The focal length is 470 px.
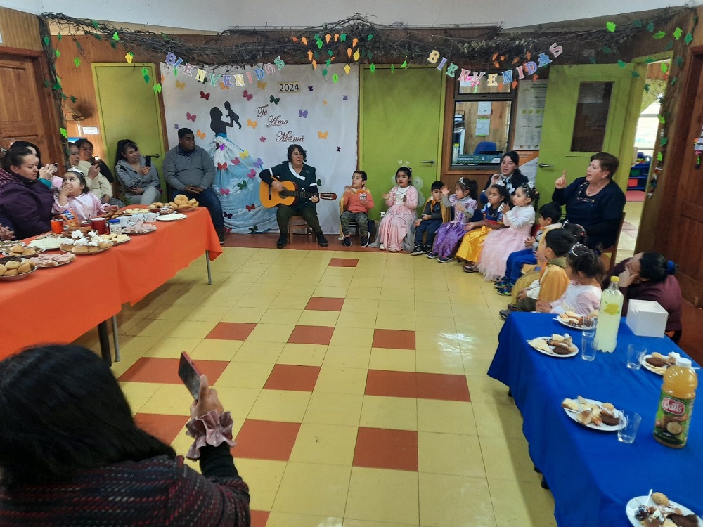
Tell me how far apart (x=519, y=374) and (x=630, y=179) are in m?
10.8

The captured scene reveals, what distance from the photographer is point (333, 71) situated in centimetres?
641

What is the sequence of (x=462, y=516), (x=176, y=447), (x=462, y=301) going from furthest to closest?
(x=462, y=301)
(x=176, y=447)
(x=462, y=516)

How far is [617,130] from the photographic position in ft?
19.2

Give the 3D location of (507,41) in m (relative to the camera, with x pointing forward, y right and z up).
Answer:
(5.54, 1.84, 2.62)

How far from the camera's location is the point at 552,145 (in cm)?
605

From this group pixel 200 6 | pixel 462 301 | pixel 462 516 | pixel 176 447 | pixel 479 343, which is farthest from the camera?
pixel 200 6

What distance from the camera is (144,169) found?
656 centimetres

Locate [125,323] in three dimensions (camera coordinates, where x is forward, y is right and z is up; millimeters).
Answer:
(3998, -1929, -513)

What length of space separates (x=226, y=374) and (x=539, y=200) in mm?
4840

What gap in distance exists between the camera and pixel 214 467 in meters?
1.26

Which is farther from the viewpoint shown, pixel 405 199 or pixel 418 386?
pixel 405 199

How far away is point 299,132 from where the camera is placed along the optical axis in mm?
6652

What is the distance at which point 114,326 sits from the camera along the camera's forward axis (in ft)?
11.0

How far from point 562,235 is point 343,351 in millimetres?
1777

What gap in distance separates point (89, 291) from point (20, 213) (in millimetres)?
1308

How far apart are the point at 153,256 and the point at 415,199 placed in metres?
3.56

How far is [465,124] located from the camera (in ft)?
22.2

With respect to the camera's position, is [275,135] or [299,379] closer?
[299,379]

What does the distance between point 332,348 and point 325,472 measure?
51.7 inches

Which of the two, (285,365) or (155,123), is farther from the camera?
(155,123)

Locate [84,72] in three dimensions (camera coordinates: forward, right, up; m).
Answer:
(6.65, -3.79, 2.72)

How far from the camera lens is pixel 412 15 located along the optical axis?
5965 mm
